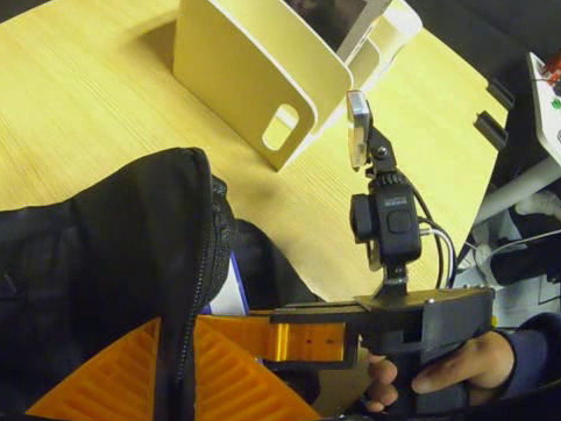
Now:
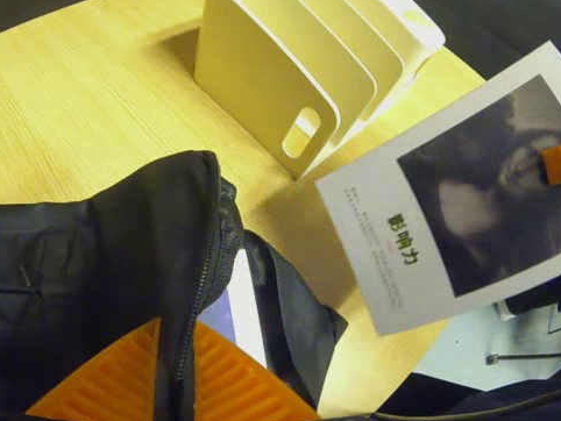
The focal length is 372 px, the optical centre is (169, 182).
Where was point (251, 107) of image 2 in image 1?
[231, 102]
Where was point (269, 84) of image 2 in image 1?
[247, 80]
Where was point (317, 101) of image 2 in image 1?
[294, 98]
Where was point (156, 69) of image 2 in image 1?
[134, 65]
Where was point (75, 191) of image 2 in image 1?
[60, 192]
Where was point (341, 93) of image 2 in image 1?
[318, 88]
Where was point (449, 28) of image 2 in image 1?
[425, 8]
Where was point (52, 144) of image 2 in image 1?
[37, 149]
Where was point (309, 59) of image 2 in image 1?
[285, 53]
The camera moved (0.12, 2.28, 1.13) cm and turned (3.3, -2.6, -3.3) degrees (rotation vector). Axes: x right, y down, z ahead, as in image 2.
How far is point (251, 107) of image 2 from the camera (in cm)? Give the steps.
Same point in image 1: (231, 102)
Lens distortion: too large to triangulate
Depth ≈ 43.8 cm
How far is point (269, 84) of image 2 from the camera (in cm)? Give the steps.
Same point in image 1: (247, 80)
Lens distortion: too large to triangulate
Depth ≈ 38.8 cm
